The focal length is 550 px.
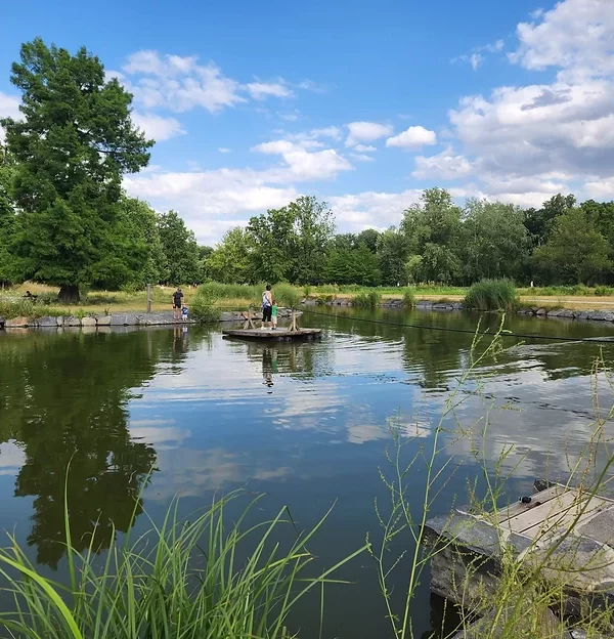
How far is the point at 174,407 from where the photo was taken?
892cm

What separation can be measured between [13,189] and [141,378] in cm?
2200

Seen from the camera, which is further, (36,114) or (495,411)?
(36,114)

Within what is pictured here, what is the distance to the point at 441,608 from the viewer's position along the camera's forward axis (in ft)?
12.0

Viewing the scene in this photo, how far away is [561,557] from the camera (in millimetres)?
1680

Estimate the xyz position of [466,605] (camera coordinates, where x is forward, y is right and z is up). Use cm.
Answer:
(361, 104, -188)

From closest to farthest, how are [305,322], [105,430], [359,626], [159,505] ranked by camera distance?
[359,626], [159,505], [105,430], [305,322]

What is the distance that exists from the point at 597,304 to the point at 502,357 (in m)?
20.1

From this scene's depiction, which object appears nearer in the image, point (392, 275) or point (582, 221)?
point (582, 221)

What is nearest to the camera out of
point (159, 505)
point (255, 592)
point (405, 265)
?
point (255, 592)

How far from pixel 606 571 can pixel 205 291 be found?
25772mm

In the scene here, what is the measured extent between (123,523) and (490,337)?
1612 centimetres

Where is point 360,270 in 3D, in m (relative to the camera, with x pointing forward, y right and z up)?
(64.44, 6.29, 5.69)

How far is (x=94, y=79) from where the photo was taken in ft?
97.0

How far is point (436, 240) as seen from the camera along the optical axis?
60.4 metres

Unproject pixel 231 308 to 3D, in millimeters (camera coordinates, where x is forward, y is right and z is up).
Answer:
(30703, -4197, 600)

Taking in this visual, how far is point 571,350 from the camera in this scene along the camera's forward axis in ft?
52.6

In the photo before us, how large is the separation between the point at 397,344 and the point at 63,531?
13743mm

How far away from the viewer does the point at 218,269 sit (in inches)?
2589

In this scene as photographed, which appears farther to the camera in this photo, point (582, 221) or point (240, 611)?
point (582, 221)

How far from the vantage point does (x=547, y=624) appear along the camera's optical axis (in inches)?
97.3

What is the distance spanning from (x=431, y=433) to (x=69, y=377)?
7762mm

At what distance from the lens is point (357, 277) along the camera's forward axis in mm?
64375
